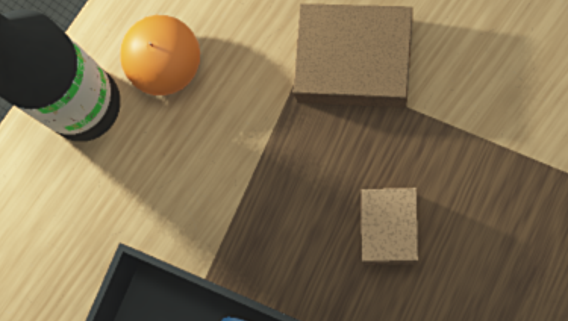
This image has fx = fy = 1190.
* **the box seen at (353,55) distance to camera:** 108.1 centimeters
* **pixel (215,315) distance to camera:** 109.6 centimeters
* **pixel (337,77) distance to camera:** 107.9 centimeters
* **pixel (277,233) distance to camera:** 110.6 centimeters
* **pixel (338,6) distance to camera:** 109.0 centimeters
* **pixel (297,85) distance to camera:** 108.2 centimeters
